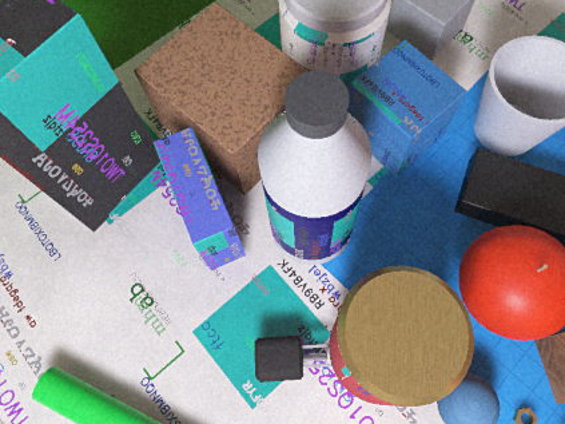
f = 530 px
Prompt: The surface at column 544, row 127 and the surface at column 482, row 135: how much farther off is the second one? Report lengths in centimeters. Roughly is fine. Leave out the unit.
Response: 6

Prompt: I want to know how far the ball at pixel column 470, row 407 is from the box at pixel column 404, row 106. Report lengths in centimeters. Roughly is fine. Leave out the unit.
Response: 20

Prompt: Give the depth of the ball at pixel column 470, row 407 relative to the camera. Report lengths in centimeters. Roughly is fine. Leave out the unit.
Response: 34

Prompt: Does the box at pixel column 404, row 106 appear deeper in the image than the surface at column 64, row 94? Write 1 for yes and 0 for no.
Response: 1

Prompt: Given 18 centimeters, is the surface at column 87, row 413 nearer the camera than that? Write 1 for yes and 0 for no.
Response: 0

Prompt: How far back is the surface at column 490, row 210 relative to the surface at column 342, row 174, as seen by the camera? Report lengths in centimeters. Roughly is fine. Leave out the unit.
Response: 12

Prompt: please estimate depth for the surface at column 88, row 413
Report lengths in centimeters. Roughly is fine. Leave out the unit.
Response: 36

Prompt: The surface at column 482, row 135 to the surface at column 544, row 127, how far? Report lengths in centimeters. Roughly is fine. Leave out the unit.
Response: 6

